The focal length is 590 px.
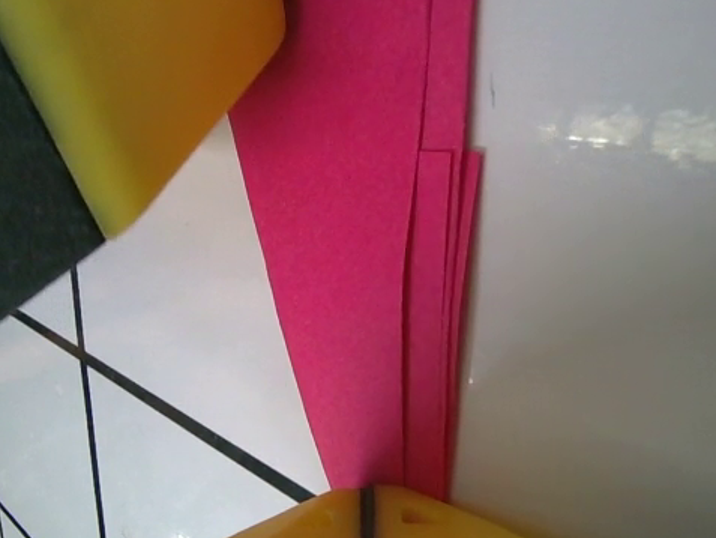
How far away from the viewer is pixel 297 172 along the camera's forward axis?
0.289ft

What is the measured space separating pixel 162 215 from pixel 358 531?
7.5 centimetres

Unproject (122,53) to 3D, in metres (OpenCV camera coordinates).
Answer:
(-0.024, -0.022, 0.062)

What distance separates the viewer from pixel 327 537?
72mm

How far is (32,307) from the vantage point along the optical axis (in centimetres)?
17.5

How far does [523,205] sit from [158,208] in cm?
7.8

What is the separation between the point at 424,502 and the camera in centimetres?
8.1

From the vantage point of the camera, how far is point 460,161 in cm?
7.2

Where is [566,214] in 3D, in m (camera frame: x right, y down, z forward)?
(0.023, -0.006, 0.066)

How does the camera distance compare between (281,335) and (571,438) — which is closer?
(571,438)

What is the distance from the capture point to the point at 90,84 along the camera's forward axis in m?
0.06

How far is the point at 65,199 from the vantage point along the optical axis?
6.4 cm

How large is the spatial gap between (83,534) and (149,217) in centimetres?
12.3

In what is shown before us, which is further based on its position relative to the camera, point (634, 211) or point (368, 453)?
point (368, 453)

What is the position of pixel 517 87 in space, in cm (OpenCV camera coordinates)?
(1.8, -2.0, 6.7)

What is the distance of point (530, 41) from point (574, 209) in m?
0.02

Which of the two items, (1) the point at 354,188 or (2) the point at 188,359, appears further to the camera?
(2) the point at 188,359

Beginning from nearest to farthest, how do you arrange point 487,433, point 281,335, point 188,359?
point 487,433
point 281,335
point 188,359

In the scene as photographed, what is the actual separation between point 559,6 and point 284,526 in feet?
0.23

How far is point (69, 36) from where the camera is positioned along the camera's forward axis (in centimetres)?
5.7

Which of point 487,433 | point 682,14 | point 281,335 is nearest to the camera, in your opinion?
point 682,14

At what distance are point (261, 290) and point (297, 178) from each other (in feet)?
0.08

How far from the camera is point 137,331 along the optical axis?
0.14 m
